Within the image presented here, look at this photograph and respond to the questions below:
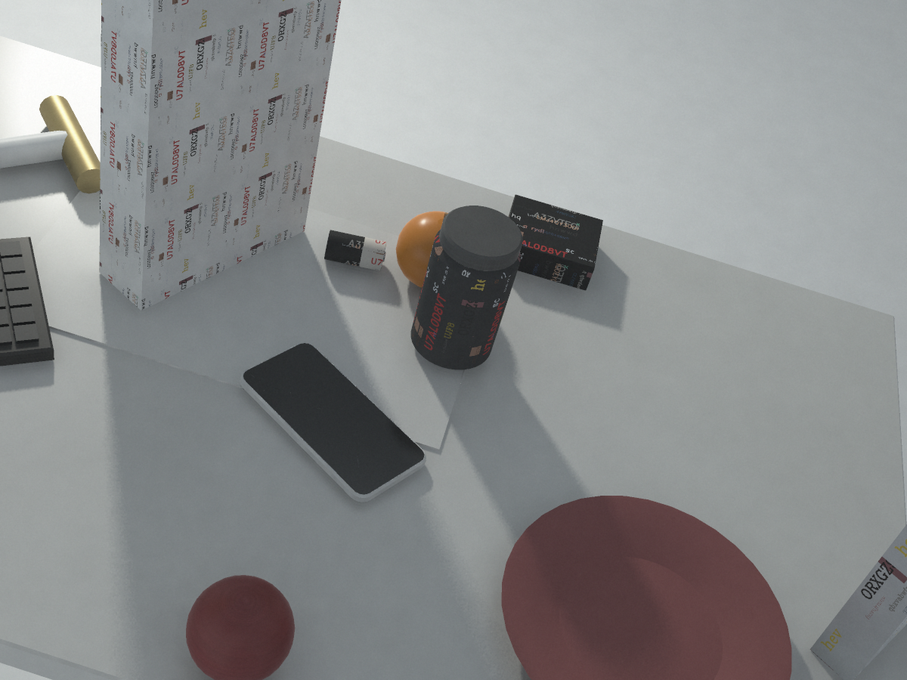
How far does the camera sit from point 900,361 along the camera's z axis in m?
2.145

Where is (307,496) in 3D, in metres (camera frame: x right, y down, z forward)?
(-0.106, 0.113, 0.884)

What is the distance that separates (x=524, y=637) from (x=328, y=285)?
36.6 cm

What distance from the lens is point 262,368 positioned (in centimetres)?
94.9

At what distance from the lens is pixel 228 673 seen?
733mm

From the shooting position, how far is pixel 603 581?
34.67 inches

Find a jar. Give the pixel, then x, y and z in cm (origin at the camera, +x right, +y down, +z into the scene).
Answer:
(466, 287), at (1.0, -4.0, 93.2)

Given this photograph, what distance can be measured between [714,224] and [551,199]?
0.321 meters

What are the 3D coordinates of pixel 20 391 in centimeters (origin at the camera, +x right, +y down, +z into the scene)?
(-31.8, 3.8, 89.8)

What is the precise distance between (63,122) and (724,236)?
1.486 meters

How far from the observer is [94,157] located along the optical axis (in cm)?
106.1

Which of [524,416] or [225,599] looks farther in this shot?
[524,416]

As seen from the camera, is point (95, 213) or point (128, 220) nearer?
point (128, 220)

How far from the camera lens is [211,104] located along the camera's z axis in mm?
888

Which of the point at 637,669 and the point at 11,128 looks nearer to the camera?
the point at 637,669

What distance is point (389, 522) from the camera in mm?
883

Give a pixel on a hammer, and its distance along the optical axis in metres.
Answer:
(56,145), 1.066 metres

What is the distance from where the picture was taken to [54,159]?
1073 mm

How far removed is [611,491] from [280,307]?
309 mm
